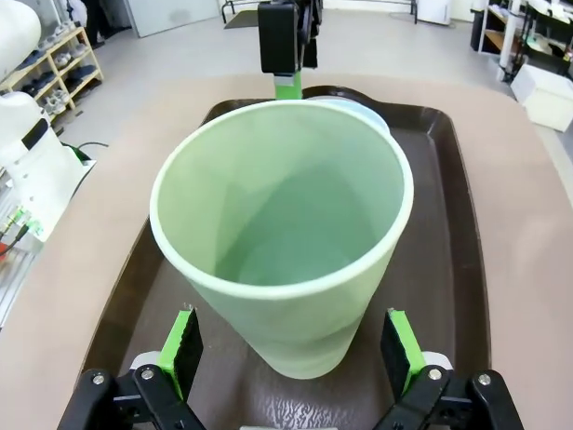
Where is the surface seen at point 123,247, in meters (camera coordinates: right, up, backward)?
(-0.162, -0.031, -0.308)

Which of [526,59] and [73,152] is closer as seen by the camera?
[73,152]

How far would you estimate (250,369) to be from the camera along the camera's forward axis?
0.723 ft

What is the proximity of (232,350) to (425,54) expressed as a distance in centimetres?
274.4

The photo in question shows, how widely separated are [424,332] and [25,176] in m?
0.581

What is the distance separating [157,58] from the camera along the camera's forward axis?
2.781 m

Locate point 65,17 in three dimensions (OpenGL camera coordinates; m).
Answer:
(-2.520, 2.277, -2.779)

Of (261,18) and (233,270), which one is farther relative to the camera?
(261,18)

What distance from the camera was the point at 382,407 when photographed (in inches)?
7.61

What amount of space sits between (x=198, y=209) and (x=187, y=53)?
309.9 centimetres

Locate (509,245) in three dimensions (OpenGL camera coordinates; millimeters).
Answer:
(204, -27, -261)

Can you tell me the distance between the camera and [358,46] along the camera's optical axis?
2467 mm

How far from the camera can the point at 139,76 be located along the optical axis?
2559 millimetres

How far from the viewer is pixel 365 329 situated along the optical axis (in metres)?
0.230

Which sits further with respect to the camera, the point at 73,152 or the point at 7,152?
the point at 73,152

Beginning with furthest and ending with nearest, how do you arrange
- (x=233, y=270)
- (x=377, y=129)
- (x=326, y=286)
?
(x=233, y=270)
(x=377, y=129)
(x=326, y=286)

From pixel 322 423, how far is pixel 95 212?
0.319 metres

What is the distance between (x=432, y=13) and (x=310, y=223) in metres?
3.533

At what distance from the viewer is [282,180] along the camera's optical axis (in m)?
0.148

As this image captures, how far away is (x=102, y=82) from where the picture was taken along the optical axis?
264.9cm

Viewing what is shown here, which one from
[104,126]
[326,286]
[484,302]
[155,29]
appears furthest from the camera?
[155,29]

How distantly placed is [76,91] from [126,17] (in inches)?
72.70

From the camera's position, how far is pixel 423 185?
31.3 centimetres
